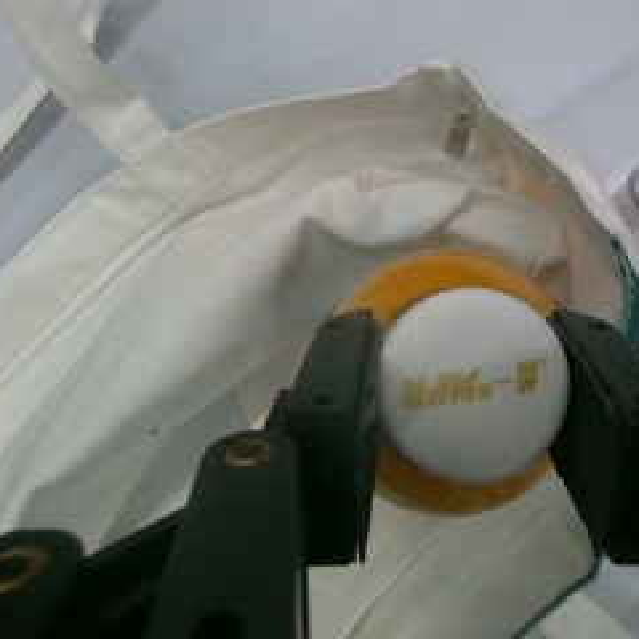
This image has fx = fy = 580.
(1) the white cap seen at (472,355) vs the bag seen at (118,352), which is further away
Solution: The bag.
